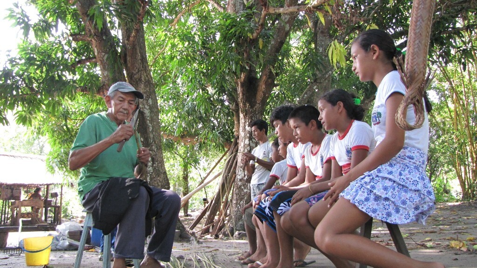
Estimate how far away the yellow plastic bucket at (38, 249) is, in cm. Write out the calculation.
Endpoints: (43, 235), (43, 267)
True size ~ 29.6 cm
Size in the image = 267 - 235 = 32 px
Focal length ~ 400 px
Distance = focal length * true size / size in the image = 400 * 29.6 / 32 = 370.0 cm
